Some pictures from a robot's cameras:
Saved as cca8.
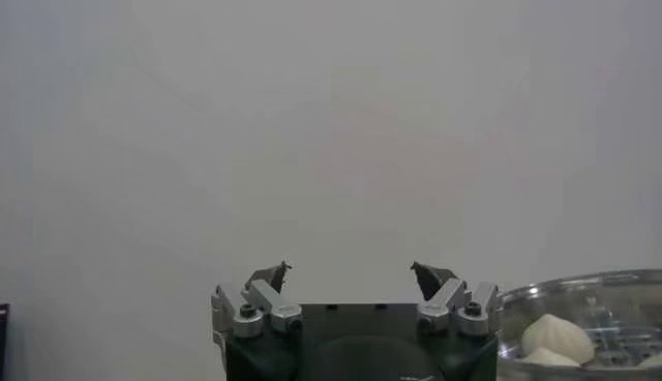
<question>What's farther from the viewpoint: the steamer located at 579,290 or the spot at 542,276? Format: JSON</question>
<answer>{"value": "spot at 542,276"}</answer>
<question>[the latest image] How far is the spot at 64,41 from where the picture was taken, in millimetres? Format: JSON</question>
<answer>{"value_mm": 672}</answer>
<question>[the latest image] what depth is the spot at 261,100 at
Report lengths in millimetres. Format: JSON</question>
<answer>{"value_mm": 685}</answer>
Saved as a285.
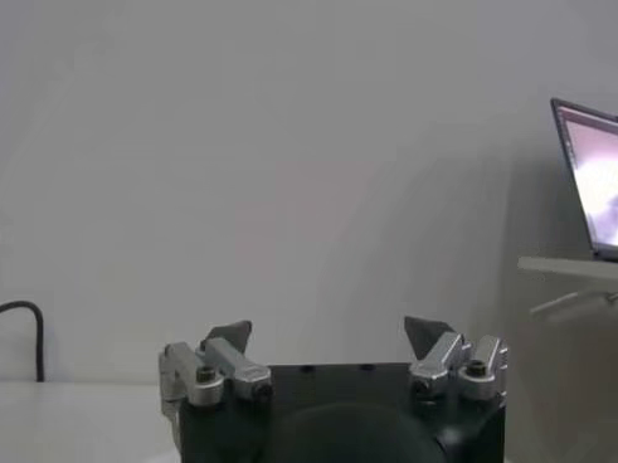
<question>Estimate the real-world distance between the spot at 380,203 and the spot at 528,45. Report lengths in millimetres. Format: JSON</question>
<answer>{"value_mm": 358}</answer>
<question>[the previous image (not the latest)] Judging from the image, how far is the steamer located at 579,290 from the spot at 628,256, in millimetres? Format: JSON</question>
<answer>{"value_mm": 345}</answer>
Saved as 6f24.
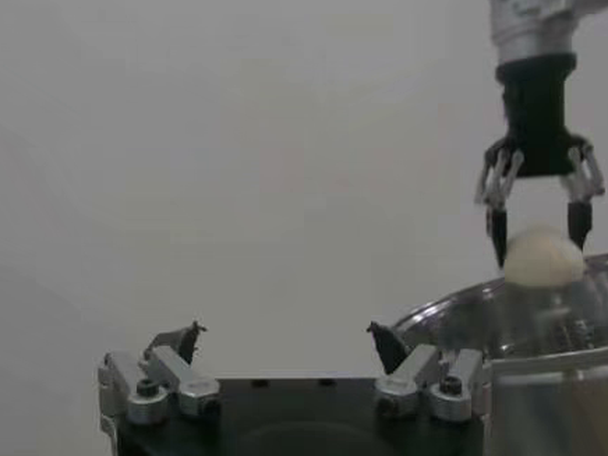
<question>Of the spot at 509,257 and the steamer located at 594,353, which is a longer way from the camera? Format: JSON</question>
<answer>{"value": "spot at 509,257"}</answer>
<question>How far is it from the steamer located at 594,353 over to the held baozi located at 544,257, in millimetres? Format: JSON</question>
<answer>{"value_mm": 201}</answer>
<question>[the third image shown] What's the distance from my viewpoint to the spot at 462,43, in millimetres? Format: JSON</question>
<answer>{"value_mm": 744}</answer>
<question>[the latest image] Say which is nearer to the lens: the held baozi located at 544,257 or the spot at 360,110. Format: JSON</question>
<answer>{"value": "held baozi located at 544,257"}</answer>
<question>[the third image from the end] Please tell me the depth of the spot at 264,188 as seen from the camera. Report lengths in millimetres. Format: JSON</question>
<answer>{"value_mm": 687}</answer>
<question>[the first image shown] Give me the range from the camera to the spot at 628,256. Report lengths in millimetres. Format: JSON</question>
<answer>{"value_mm": 705}</answer>
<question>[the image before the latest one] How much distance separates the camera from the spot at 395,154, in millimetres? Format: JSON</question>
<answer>{"value_mm": 613}</answer>
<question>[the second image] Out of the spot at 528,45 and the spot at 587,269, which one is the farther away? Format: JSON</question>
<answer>{"value": "spot at 528,45"}</answer>
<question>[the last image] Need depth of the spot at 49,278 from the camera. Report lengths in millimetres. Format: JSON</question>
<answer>{"value_mm": 630}</answer>
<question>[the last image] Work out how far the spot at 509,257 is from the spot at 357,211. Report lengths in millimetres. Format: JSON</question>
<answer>{"value_mm": 274}</answer>
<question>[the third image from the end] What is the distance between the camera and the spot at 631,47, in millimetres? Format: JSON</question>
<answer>{"value_mm": 725}</answer>
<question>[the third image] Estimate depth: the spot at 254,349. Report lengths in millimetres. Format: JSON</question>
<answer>{"value_mm": 685}</answer>
